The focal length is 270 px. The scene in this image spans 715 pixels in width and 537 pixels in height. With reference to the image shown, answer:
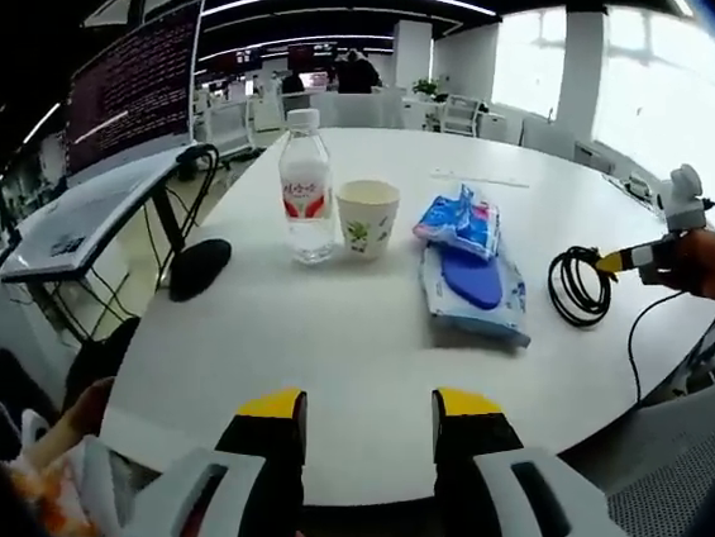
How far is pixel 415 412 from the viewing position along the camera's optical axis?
0.600ft

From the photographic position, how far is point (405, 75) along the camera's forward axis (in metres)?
4.675

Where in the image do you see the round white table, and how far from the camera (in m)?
(337, 353), 0.227 m

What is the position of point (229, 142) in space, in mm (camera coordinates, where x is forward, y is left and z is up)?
(2161, 1238, 1212)

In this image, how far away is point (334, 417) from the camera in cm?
18.1

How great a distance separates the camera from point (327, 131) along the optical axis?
99.2 cm

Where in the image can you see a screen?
[134, 88]

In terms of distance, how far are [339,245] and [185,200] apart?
8.976 ft

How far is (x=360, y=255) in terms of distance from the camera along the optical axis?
0.317 meters

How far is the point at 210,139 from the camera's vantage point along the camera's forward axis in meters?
2.036

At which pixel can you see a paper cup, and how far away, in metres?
[368, 217], 0.280 metres

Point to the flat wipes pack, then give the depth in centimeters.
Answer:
(472,290), 26.9 centimeters

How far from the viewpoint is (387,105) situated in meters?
1.076

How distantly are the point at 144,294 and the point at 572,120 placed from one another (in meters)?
4.380

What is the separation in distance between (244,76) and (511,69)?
13.337ft

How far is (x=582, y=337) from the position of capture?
0.731 feet

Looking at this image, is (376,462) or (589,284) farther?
(589,284)

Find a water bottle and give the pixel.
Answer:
(308, 188)

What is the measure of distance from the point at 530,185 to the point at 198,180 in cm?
335.5

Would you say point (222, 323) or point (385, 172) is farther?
point (385, 172)

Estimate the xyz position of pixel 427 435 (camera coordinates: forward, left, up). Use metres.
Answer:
(0.167, -0.051, -0.124)

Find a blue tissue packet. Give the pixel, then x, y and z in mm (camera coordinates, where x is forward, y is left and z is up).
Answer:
(461,223), at (314, -129, 57)

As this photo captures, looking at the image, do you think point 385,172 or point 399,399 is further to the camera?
point 385,172
